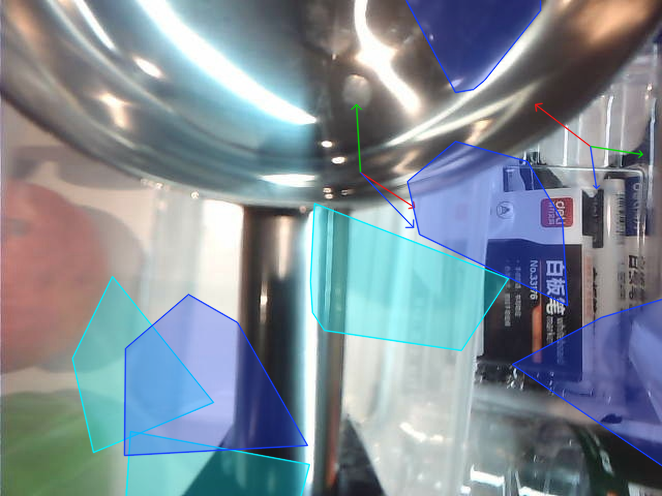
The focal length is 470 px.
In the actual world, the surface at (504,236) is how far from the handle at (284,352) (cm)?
About 16.6 cm

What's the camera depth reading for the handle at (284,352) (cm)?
About 7.1 cm

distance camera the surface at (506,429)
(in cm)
About 19.5 cm

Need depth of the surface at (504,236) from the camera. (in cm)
About 21.2 cm

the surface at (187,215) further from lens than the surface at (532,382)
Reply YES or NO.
YES

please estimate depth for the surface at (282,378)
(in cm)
About 7.1 cm

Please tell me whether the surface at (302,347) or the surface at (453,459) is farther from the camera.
The surface at (453,459)

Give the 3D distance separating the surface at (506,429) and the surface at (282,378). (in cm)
About 15.7 cm

